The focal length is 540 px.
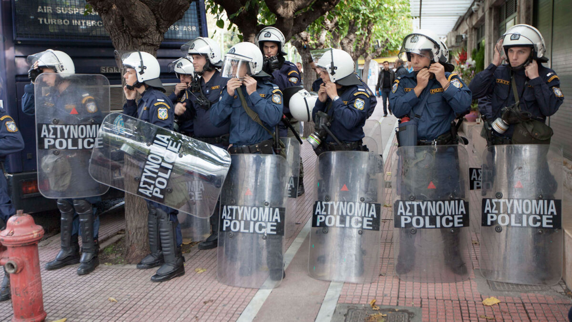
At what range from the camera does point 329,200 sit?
457 cm

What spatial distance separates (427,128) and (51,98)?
3365 millimetres

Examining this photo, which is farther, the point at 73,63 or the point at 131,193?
the point at 73,63

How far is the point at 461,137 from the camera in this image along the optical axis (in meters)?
4.75

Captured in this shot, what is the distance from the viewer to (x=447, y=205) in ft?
14.5

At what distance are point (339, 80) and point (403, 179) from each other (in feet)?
3.31

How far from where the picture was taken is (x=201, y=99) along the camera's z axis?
5.25 metres

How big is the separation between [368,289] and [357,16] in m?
14.2

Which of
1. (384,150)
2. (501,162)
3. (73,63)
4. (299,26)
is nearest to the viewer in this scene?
(501,162)

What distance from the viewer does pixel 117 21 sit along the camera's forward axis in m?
5.01

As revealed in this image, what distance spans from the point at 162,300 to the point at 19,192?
98.3 inches

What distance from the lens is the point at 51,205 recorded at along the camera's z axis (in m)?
6.01

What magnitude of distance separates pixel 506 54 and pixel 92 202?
4.01 m

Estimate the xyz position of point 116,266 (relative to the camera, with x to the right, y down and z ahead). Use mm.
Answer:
(-1632, 1015, 5195)

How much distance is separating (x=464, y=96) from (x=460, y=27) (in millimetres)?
17504

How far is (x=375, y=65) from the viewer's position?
3700cm

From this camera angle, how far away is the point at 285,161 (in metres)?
4.51

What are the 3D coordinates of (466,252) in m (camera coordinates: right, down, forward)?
(1.51, 0.76, 4.50)

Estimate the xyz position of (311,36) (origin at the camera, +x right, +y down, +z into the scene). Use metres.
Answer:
(0.67, -3.34, 14.53)

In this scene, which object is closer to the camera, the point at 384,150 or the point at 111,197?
the point at 111,197

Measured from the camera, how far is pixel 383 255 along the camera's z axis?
203 inches

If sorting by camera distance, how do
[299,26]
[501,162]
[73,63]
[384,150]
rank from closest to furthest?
1. [501,162]
2. [73,63]
3. [299,26]
4. [384,150]

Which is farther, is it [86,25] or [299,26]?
[299,26]
